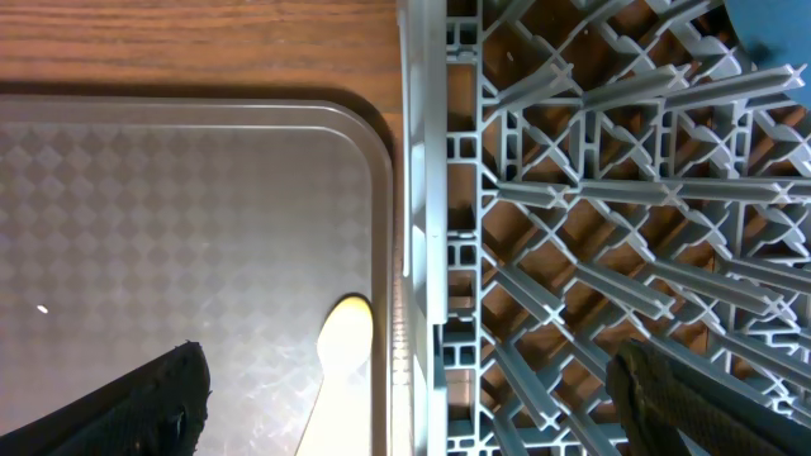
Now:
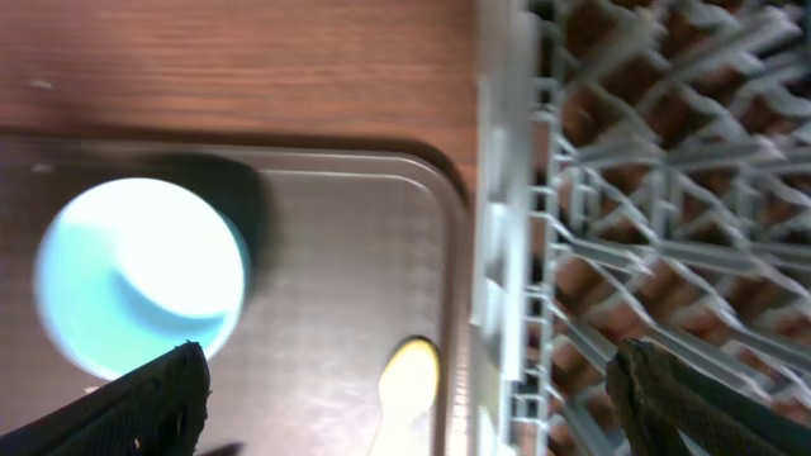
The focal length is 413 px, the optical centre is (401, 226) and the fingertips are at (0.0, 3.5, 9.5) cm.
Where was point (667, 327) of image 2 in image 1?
[593, 266]
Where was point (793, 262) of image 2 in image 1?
[703, 195]
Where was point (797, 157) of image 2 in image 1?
[705, 95]
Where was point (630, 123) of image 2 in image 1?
[553, 64]
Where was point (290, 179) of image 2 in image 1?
[204, 134]
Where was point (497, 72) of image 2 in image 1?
[413, 10]
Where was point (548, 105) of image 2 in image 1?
[472, 46]
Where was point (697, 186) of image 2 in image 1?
[617, 127]
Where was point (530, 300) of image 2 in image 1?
[461, 248]
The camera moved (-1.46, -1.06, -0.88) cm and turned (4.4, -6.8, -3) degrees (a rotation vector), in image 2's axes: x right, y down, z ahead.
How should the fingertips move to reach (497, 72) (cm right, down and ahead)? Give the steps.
Same point in image 1: (413, 10)
Lens distortion: small
With the camera's turn undone = (413, 10) rotated by (-4.4, 6.8, 3) degrees = (471, 49)
Parallax in x = 471 - 497 = -26 px
Pixels from centre = 471 - 401 = 70 px
Depth = (focal length * move right - pixels from centre * move ahead) / parallax = (413 * (-1.46) - 70 * (-0.88)) / (-26) = (-602.98 - (-61.6)) / (-26) = -541.38 / (-26) = 20.8 cm
Right of the camera = (x - centre x) * depth / focal length = (497 - 401) * 20.8 / 413 = 4.8 cm
Down from the camera = (y - centre y) * depth / focal length = (72 - 226) * 20.8 / 413 = -7.8 cm
Offset = (right, down, depth) - fingertips = (4.8, -7.8, 20.8) - (0.0, 3.5, 9.5) = (4.8, -11.3, 11.3) cm
If I closed now, would that point be between the fingertips? no
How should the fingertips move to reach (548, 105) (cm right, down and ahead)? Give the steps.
Same point in image 1: (472, 46)
Lens distortion: small
With the camera's turn undone = (472, 46) rotated by (-4.4, 6.8, 3) degrees = (529, 83)
Parallax in y = 83 - 105 = -22 px
Pixels from centre = 83 - 226 = -143 px
Depth = (focal length * move down - pixels from centre * move ahead) / parallax = (413 * (-1.06) - (-143) * (-0.88)) / (-22) = (-437.78 - 125.84) / (-22) = -563.62 / (-22) = 25.6 cm
Right of the camera = (x - centre x) * depth / focal length = (548 - 401) * 25.6 / 413 = 9.1 cm
Down from the camera = (y - centre y) * depth / focal length = (105 - 226) * 25.6 / 413 = -7.5 cm
Offset = (right, down, depth) - fingertips = (9.1, -7.5, 25.6) - (0.0, 3.5, 9.5) = (9.1, -11.0, 16.1) cm
If I closed now, would that point be between the fingertips? no
